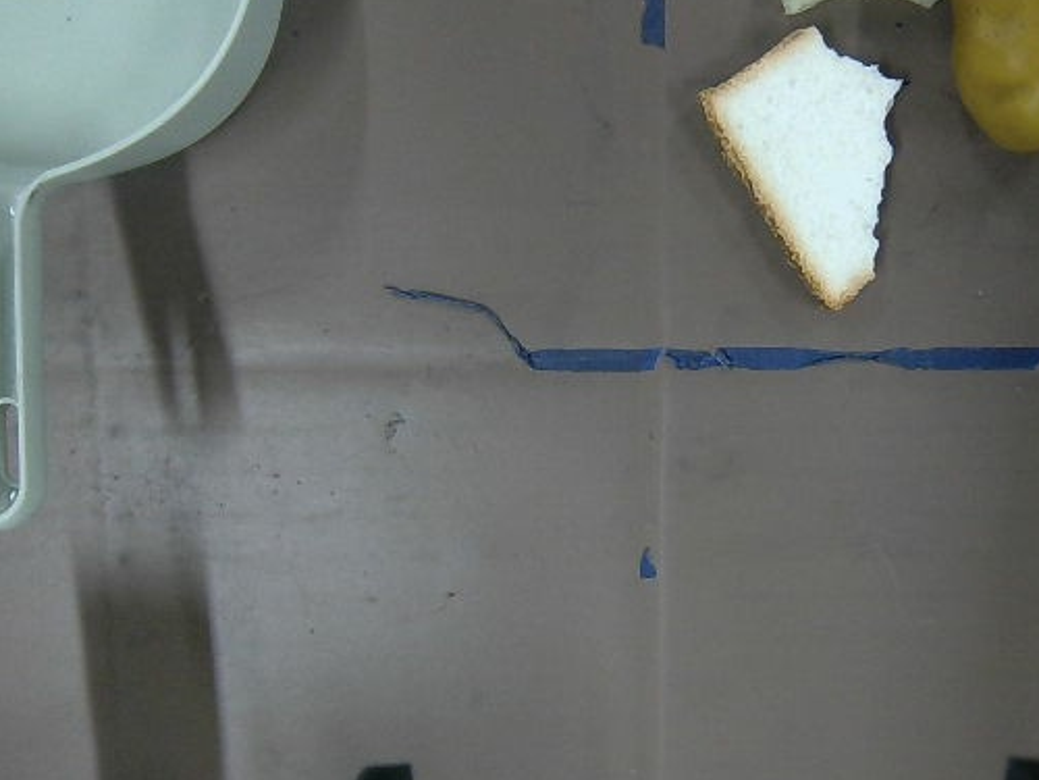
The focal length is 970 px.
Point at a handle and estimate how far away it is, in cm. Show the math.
Pixel: (3, 317)
Edge pixels: (4, 188), (4, 527)
Size in the image = 527 − 188 = 339 px
True size ≈ 12.9 cm
Distance = focal length × true size ÷ size in the image = 970 × 12.9 ÷ 339 = 36.9 cm
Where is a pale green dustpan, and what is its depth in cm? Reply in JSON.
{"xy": [111, 46], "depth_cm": 41.1}
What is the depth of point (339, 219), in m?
0.42
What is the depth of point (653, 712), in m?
0.46
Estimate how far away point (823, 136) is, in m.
0.41
